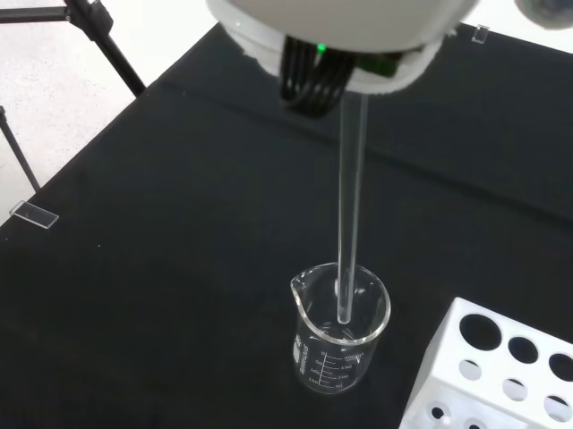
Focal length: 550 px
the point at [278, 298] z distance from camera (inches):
20.1
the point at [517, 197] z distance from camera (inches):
24.0
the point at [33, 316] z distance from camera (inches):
19.1
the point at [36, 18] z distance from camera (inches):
26.4
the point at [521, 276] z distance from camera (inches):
21.3
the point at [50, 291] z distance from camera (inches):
19.7
